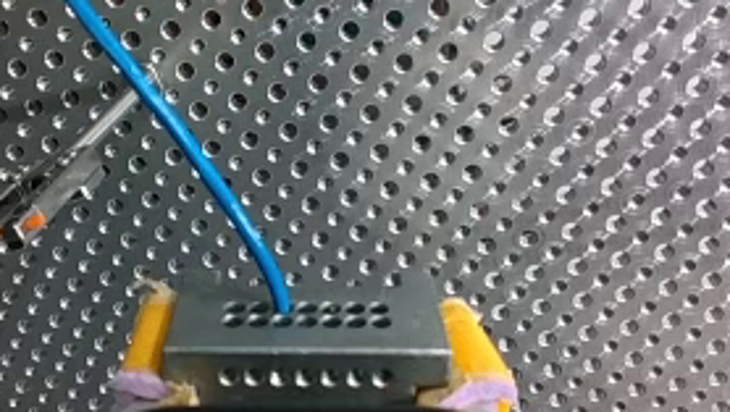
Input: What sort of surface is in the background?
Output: A perforated metal sheet
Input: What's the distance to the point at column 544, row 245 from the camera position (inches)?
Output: The camera is 15.6 inches from the point at column 544, row 245.
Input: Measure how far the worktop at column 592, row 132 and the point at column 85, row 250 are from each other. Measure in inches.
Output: It's about 10.3 inches.
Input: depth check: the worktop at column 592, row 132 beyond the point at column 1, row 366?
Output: nope
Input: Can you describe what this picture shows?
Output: A grey metal piece with rows of holes sits at the bottom edge, between two yellow-orange padded parts. A blue cable runs from it up to the top left. Behind them is a shiny metal surface full of round holes, with a metal tool-like item at the left.
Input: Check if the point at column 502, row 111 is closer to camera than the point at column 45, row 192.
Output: nope
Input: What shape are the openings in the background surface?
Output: They are round.
